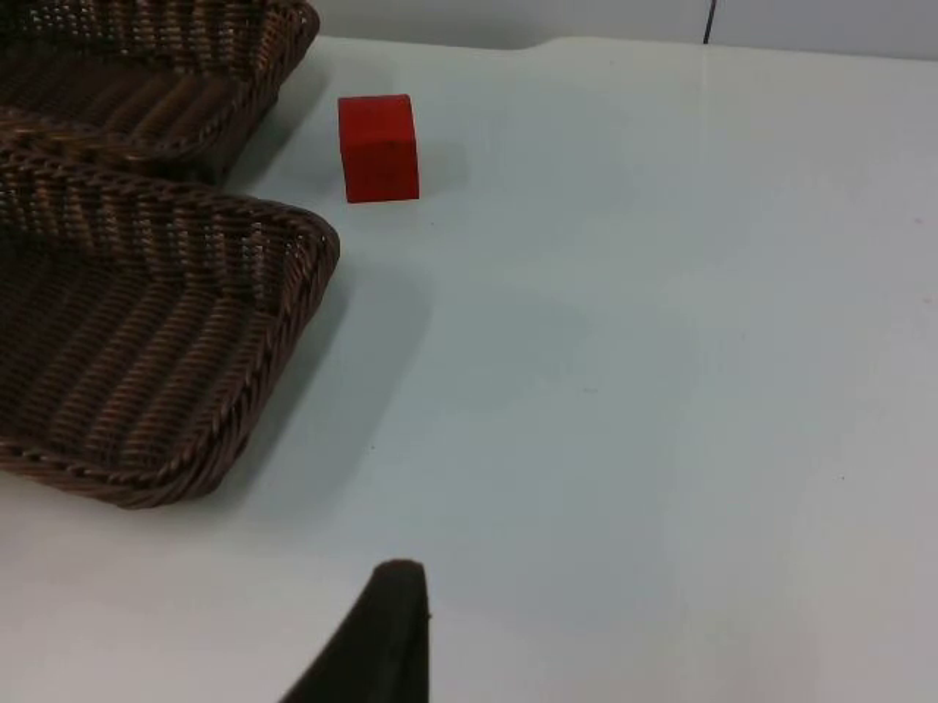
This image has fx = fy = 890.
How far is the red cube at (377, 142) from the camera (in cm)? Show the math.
True size ≈ 6.6 cm
Edge pixels: (374, 97), (382, 201)
Size in pixels = √((382 − 374)² + (201 − 97)²) = 104 px
Distance from the camera = focal length × true size / size in pixels = 890 × 6.6 / 104 = 56.5 cm
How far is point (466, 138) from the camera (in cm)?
64.5
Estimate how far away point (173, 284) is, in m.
0.53
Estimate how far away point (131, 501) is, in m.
0.38
